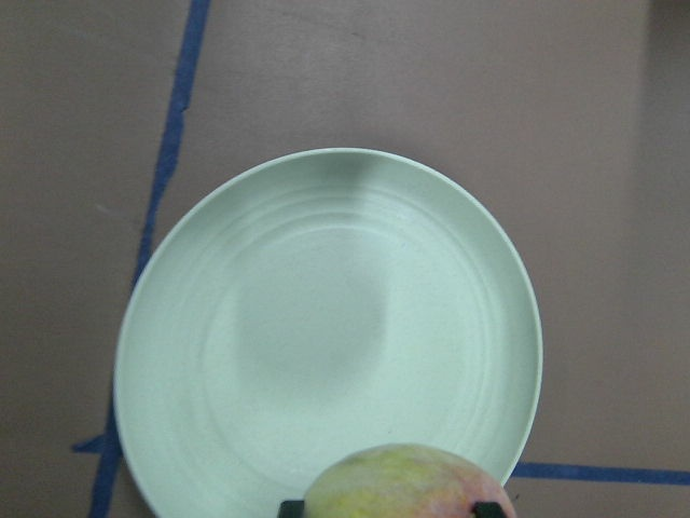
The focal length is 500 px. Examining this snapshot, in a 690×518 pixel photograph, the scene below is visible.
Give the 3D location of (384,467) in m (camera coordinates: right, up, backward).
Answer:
(0.012, -0.068, -0.162)

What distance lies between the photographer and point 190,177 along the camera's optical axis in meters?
0.269

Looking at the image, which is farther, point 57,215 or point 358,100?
point 358,100

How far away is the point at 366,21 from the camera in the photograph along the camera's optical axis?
0.296 meters

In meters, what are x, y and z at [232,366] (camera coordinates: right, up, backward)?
(-0.061, -0.058, -0.266)

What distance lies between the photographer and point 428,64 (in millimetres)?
305

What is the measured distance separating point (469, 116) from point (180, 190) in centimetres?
17.9

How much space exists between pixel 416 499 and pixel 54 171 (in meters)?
0.230

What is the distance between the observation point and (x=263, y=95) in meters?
0.280

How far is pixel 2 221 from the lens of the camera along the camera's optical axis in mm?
247

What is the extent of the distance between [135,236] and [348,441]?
0.162 m

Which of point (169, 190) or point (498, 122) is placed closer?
point (169, 190)

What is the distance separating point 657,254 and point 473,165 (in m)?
0.152

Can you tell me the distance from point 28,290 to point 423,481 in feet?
0.697

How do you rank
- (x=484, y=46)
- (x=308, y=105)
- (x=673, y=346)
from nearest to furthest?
(x=308, y=105) → (x=484, y=46) → (x=673, y=346)

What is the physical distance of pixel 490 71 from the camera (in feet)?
1.035

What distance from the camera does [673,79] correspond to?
1.158ft

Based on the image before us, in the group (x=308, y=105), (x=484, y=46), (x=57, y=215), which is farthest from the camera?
(x=484, y=46)

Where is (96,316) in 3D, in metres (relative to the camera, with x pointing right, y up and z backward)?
(-0.129, -0.031, -0.257)

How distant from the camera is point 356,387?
0.284 meters

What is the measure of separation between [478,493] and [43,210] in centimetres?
23.7

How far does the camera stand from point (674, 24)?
0.355 m

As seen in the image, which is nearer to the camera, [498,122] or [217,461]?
[217,461]
